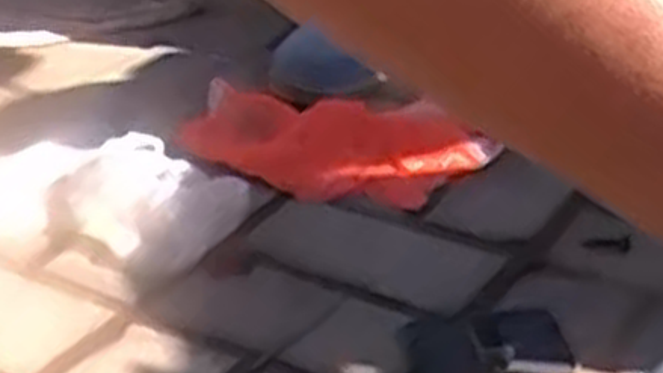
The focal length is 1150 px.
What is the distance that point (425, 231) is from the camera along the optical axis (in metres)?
0.87

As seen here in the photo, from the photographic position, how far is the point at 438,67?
0.28 meters

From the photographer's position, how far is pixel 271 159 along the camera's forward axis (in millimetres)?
952

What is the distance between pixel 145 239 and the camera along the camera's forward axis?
855mm

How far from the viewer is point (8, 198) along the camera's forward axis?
0.90 m

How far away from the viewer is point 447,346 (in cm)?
73.4

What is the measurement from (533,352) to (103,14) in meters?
0.71

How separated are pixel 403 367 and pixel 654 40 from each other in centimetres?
49.8

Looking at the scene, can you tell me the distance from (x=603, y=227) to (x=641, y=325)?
0.350 ft

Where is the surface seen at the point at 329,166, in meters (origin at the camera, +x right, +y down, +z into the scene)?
(-0.001, -0.016, 0.936)

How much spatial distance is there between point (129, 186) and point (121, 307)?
5.02 inches

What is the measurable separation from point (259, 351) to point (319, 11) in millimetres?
493

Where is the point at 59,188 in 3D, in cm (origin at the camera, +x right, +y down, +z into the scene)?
(-20.7, 0.0, 90.0)

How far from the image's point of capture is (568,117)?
266 millimetres

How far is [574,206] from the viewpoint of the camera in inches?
34.87

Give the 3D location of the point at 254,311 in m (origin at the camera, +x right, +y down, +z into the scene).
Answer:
(-0.051, 0.084, 0.793)

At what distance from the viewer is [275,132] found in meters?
0.98
